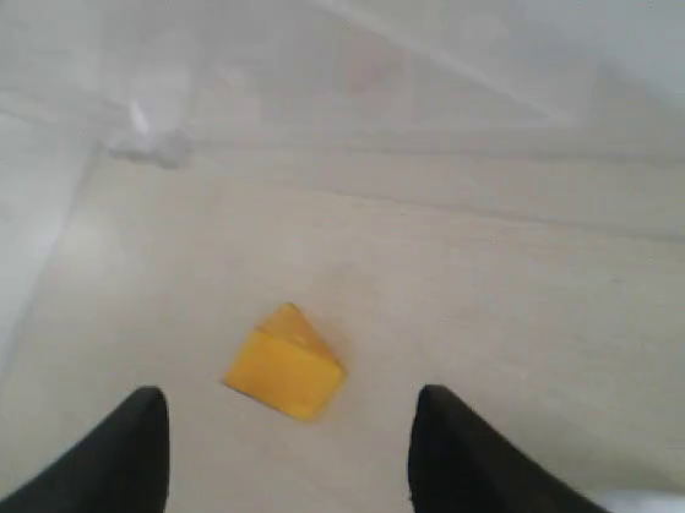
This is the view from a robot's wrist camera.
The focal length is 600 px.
3D distance between the bottle located at <651, 508> and the sponge located at <284, 365> (inches) = 6.0
the bottle located at <651, 508> compared to the sponge located at <284, 365>, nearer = bottle
true width of the sponge located at <284, 365> (inches) = 2.0
